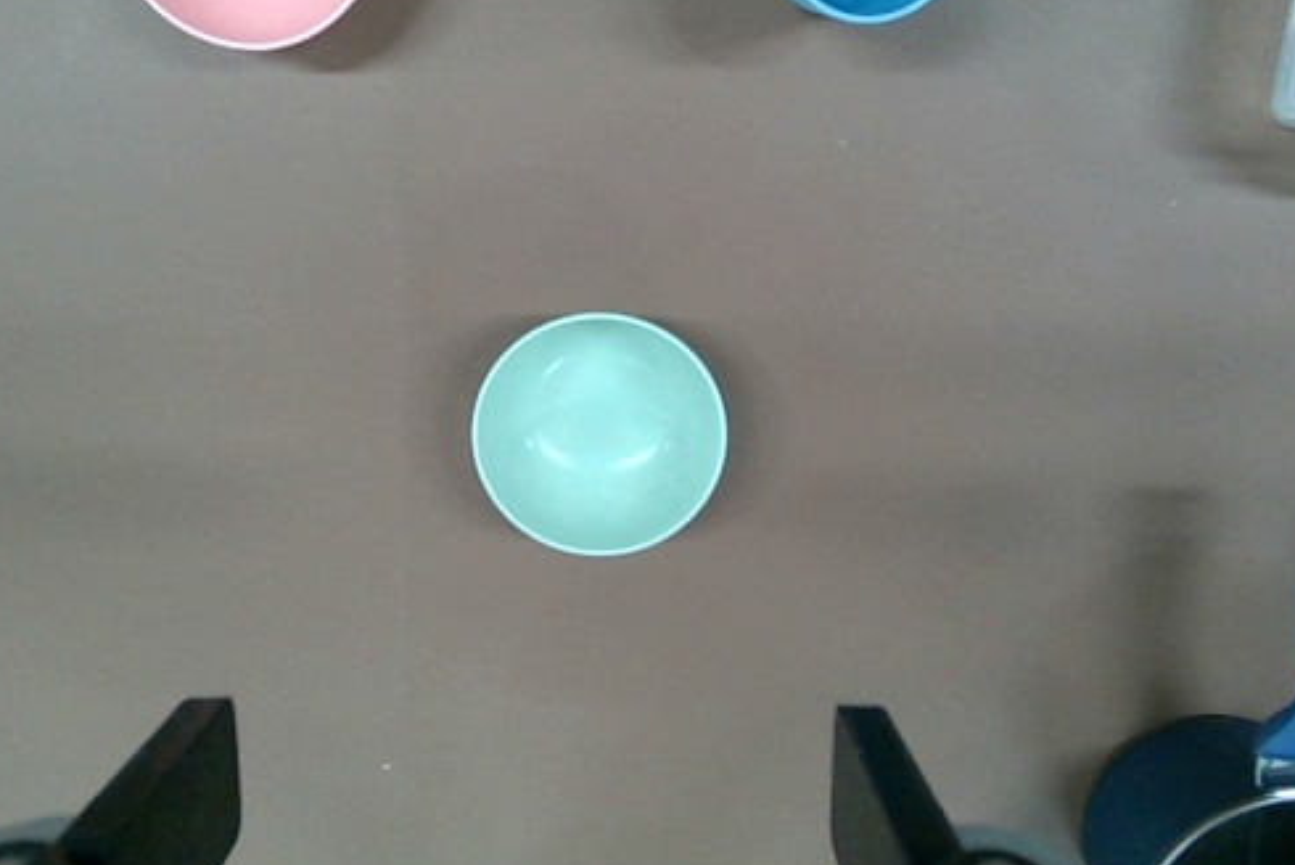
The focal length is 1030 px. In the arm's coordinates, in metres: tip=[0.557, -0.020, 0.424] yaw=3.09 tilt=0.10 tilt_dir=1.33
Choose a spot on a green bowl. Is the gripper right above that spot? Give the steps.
Green bowl: pixel (601, 424)
Spot straight below the gripper: (597, 310)
Error right in the picture ≈ 0.001 m
Error up in the picture ≈ -0.069 m
Picture right, in the arm's axes = (cos(yaw), sin(yaw)) = (cos(3.09), sin(3.09)) = (-0.999, 0.052)
Picture up, in the arm's axes = (-sin(yaw), cos(yaw)) = (-0.052, -0.999)
Move = error right × picture right + error up × picture up = 0.001 × (-0.999, 0.052) + (-0.069) × (-0.052, -0.999) = (0.003, 0.069) m
Goal = tip + move = (0.557, -0.020) + (0.003, 0.069) = (0.560, 0.049) m
Distance to move = √(0.003² + 0.069²) = 0.069 m
Lined up (within 0.02 m)? 0.069 ≥ 0.02, so no
